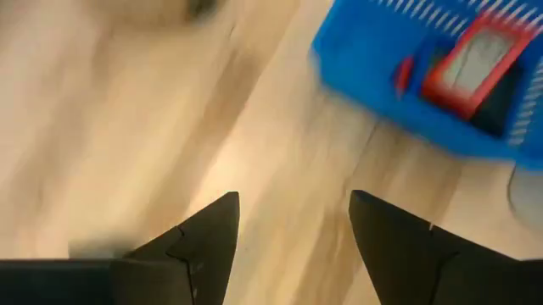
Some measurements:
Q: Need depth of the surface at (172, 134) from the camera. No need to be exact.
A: approximately 22 cm
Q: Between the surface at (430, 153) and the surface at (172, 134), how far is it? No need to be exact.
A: approximately 21 cm
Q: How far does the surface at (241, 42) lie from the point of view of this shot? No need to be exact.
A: approximately 23 cm
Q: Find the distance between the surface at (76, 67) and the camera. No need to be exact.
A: approximately 23 cm
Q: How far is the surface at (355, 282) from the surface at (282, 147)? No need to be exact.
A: approximately 11 cm
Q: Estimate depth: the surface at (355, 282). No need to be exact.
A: approximately 20 cm
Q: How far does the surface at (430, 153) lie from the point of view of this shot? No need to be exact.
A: approximately 22 cm
